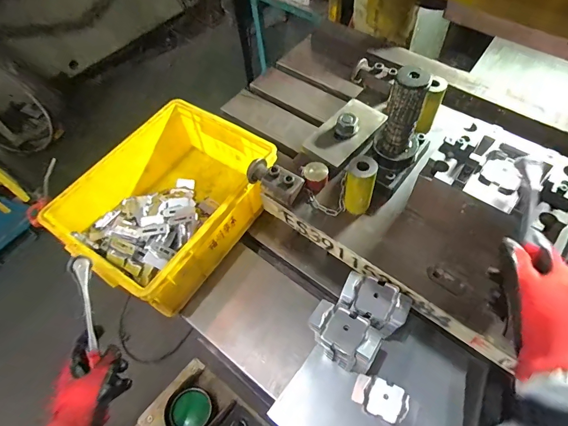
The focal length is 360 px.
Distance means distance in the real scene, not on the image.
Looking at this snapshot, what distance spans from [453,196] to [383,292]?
6.84 inches

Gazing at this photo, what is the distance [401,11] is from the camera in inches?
11.55

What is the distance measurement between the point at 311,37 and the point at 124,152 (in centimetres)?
62.1

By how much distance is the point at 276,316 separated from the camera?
63.1 cm

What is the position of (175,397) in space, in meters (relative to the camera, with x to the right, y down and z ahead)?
(-0.192, 0.326, 0.648)

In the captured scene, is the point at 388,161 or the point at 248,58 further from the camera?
the point at 248,58

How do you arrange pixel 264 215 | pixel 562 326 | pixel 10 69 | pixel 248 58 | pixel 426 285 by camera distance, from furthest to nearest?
pixel 10 69
pixel 248 58
pixel 264 215
pixel 426 285
pixel 562 326

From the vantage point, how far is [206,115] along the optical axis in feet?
2.330

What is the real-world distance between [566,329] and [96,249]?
685 millimetres

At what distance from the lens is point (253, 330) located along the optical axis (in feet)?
2.040

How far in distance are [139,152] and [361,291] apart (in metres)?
0.497

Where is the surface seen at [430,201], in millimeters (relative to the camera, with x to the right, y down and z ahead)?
(222, -18, 535)

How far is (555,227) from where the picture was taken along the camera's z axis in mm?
427

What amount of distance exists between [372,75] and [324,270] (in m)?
0.395

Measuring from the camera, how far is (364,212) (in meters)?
0.564

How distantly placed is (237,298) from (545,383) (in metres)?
0.474

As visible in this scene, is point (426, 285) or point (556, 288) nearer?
point (556, 288)

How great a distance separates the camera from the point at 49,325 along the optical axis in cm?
166.7

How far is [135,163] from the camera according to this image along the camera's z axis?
714mm

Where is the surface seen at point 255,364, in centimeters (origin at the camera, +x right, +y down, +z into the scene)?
(-4.5, 24.4, 58.3)

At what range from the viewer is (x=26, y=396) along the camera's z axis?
163.2 centimetres

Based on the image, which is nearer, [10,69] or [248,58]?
[248,58]

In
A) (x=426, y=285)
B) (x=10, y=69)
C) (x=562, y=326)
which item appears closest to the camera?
(x=562, y=326)
